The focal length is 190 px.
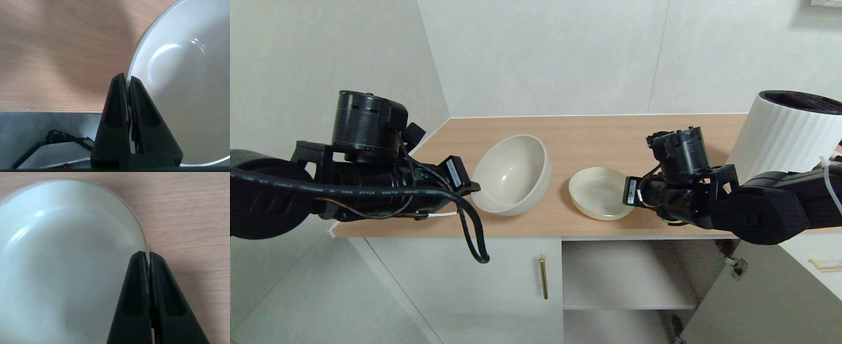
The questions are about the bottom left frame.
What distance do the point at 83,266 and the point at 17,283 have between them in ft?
0.202

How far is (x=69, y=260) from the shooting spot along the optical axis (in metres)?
0.162

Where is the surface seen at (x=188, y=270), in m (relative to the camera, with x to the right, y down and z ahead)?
(0.052, 0.009, 0.127)

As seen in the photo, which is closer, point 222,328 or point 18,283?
point 222,328

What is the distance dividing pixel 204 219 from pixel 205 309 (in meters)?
0.065

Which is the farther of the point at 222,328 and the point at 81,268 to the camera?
the point at 81,268

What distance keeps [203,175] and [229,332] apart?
11.9 cm

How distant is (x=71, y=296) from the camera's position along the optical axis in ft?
0.513

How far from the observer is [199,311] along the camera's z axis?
0.385ft

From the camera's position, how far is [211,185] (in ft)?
0.460

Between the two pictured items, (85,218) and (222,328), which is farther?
(85,218)

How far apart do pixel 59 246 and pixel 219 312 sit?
0.439 feet

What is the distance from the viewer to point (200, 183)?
0.143 m

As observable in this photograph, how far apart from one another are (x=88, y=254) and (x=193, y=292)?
0.288 ft

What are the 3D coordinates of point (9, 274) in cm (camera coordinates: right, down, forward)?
(-9.2, 1.5, 17.3)

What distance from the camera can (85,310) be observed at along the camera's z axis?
0.151 metres

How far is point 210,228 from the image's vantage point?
0.131 meters

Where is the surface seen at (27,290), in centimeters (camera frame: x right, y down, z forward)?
(-7.3, 2.8, 16.6)

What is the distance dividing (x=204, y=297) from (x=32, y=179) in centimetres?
20.0

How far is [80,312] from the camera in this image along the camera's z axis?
0.499 ft

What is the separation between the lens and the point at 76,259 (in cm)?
16.1
